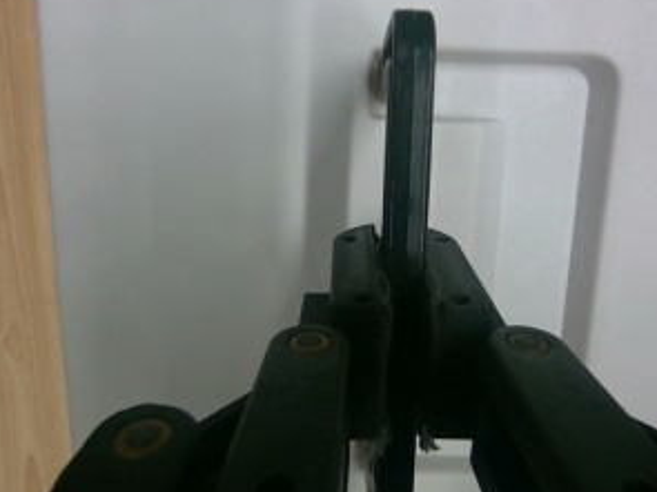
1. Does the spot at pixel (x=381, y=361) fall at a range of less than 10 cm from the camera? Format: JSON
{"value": true}
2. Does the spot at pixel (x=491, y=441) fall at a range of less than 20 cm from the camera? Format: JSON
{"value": true}
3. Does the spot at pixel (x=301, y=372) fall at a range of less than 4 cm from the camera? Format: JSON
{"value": false}
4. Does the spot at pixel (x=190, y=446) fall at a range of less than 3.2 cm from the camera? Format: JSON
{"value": false}
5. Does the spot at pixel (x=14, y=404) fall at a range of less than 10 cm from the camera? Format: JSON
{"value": false}
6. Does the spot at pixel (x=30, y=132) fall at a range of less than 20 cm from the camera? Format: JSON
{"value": false}
